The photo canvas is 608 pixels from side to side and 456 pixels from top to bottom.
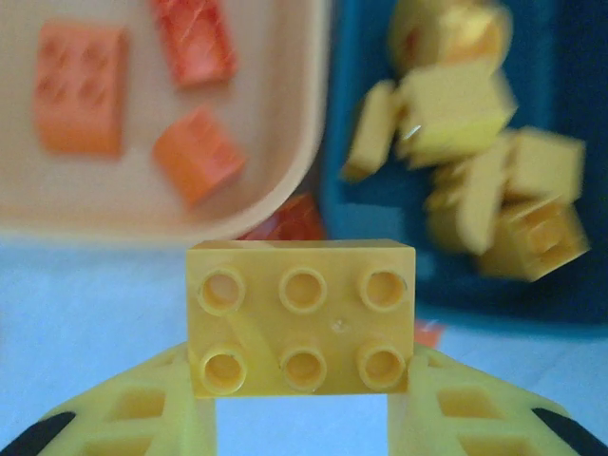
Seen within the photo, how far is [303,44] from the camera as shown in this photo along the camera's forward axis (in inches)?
5.60

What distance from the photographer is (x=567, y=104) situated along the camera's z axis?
0.221 metres

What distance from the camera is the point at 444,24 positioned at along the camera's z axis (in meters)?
0.171

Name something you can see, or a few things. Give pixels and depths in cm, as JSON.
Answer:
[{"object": "yellow brick", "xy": [302, 318], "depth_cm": 7.8}, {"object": "orange-yellow tub", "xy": [134, 203], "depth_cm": 18.0}]

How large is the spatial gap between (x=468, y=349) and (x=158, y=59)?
0.231 metres

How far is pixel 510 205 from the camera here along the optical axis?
18.9cm

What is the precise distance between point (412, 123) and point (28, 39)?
18.4 cm

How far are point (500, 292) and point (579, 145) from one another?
0.312 feet

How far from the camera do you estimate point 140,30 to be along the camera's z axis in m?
0.186

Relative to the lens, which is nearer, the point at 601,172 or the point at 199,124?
the point at 199,124

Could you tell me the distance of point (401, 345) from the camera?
0.079 metres

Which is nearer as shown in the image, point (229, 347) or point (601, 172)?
point (229, 347)

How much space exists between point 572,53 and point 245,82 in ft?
0.643

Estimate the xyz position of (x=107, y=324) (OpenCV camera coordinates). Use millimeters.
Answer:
(-90, 45, 175)

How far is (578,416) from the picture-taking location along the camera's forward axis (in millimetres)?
224

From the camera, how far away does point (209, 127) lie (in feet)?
0.528

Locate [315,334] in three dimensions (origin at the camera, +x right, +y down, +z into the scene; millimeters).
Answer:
(4, 22, 78)

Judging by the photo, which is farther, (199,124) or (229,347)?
(199,124)
